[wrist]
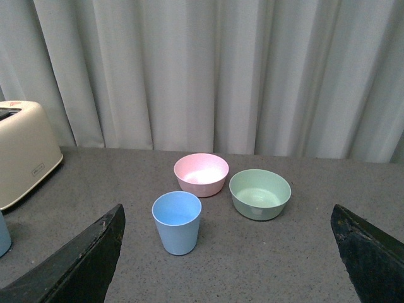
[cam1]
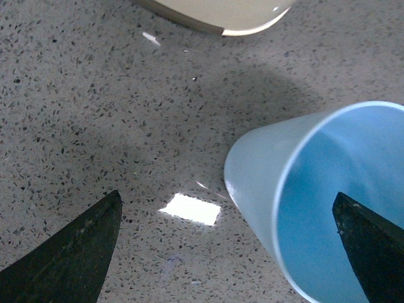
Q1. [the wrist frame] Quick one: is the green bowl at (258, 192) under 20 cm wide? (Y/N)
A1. Y.

